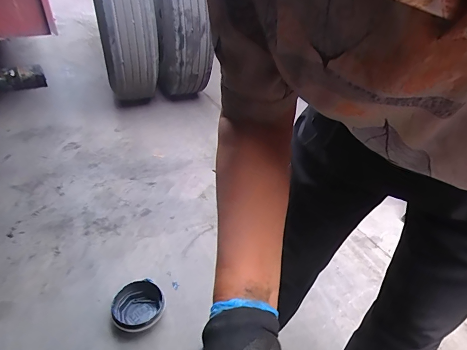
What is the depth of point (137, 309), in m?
1.036
